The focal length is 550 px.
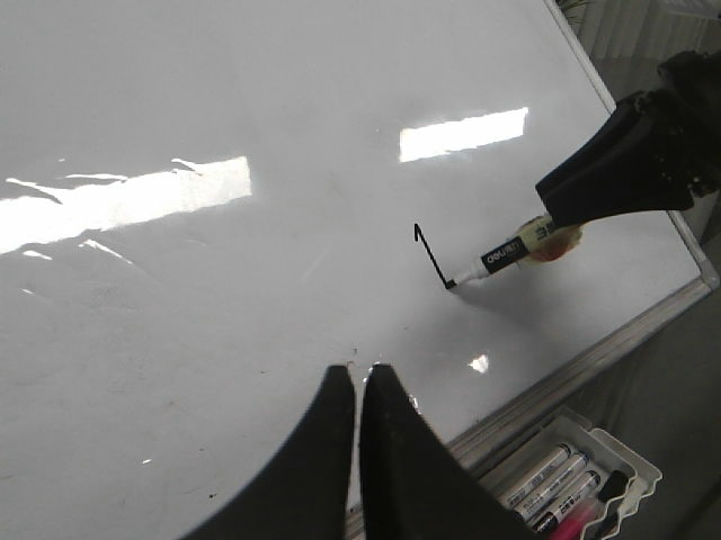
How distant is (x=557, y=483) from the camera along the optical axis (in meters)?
0.507

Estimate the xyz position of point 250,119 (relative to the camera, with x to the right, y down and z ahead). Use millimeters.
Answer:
(-64, -74, 322)

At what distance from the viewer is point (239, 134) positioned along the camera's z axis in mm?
314

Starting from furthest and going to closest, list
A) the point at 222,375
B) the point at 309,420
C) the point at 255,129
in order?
the point at 255,129 → the point at 222,375 → the point at 309,420

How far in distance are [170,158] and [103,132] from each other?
3.3 centimetres

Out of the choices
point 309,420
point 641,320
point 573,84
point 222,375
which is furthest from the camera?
point 573,84

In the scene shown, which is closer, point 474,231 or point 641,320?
point 474,231

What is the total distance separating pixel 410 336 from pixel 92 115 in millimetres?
204

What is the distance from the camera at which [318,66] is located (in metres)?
0.366

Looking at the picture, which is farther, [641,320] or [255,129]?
[641,320]

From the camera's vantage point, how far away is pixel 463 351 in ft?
1.118

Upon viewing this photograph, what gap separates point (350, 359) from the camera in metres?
0.299

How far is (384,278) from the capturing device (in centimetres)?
32.9

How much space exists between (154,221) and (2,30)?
0.112m

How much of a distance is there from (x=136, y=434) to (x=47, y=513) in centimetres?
4.0

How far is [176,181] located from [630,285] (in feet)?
1.213

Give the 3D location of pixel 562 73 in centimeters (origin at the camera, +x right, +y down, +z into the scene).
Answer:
(19.1, -16.5, 52.9)

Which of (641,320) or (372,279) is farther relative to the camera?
(641,320)

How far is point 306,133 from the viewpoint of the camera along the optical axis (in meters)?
0.340

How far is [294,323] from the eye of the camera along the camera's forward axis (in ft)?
0.948

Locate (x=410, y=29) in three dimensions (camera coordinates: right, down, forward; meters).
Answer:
(0.038, -0.169, 0.433)

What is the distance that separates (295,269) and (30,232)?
12.3cm

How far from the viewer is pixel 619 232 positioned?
484 mm
